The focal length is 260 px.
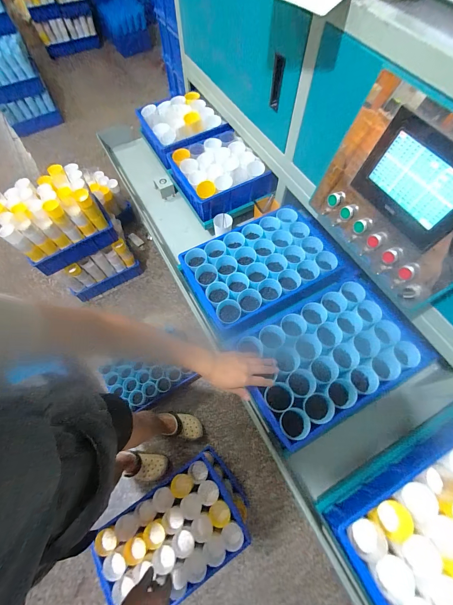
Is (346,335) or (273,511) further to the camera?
(273,511)

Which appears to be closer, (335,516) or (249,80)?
(335,516)

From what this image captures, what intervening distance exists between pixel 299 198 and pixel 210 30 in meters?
0.62

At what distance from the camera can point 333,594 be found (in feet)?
3.06

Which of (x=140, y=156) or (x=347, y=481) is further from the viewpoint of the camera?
(x=140, y=156)

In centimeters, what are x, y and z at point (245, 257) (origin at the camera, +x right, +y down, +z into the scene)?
(5.5, -12.9, 78.1)

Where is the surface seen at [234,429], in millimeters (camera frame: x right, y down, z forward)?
(33, 587, 1189)

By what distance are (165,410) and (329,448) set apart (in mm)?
732

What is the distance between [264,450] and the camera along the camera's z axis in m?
1.15

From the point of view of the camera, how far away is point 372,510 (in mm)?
512

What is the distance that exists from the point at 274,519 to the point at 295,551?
13.5cm

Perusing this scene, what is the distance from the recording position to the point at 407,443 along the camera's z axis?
658 mm

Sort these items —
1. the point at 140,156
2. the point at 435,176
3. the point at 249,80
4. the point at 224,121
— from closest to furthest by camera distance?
the point at 435,176
the point at 249,80
the point at 224,121
the point at 140,156

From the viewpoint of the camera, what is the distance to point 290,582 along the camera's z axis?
0.95m

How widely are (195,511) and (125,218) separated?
159.9 cm

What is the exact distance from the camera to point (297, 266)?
29.72 inches

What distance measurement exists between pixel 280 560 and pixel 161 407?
0.75 meters

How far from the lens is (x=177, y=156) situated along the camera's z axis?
0.92 m

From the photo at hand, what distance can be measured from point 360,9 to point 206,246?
0.53 meters

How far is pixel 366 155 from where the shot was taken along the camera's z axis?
1.732 feet

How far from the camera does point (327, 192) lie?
0.62m

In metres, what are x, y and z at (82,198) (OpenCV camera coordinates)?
(-0.594, -0.424, 1.073)

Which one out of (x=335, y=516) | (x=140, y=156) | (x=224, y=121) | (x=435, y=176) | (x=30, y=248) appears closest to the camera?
(x=435, y=176)
